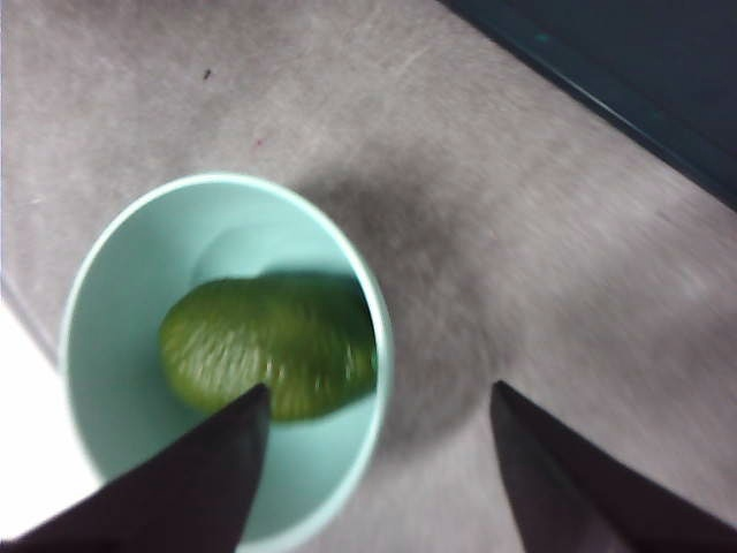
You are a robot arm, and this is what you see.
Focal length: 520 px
Estimate the camera's range to the spot at pixel 50,456. Answer: 25.7 cm
Give me the range from the camera to the spot at pixel 407,498. Answer: 20.0 cm
If I'm looking through this camera, how far away is the spot at pixel 682,128? Answer: 17.2 cm
What's the distance from my viewpoint to the spot at pixel 54,410? Answer: 25.8 cm
For the log: distance between the spot at pixel 50,456 and the spot at pixel 407,498? Answer: 18.2 cm
does the spot at pixel 542,39 exceed 32 cm in distance from the camera Answer: No
How far does the spot at pixel 362,519 lie from the point of view of this shot? Answer: 20.6 cm
